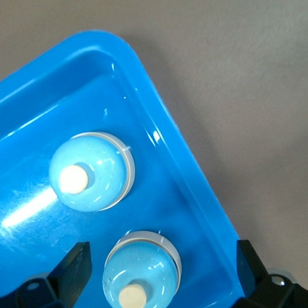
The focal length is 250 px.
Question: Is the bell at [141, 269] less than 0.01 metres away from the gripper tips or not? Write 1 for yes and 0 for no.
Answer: 0

